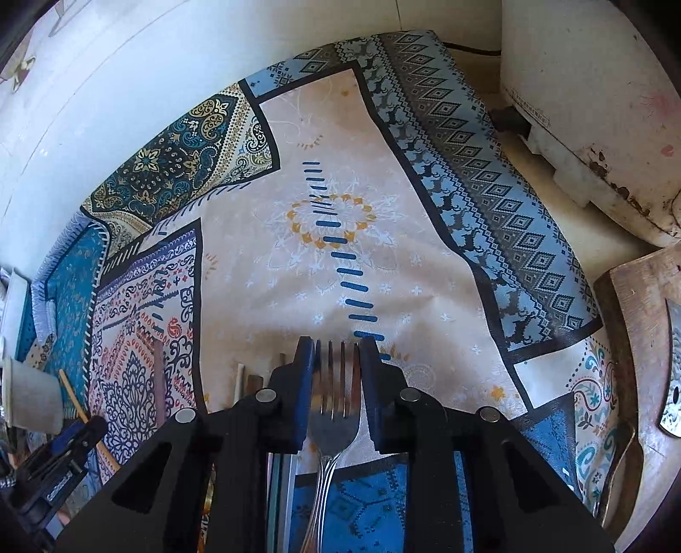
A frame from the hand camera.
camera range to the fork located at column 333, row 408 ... 11 cm
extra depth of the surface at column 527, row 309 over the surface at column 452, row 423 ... 4 cm
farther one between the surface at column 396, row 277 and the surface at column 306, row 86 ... the surface at column 306, row 86
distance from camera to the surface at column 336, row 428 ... 11 cm
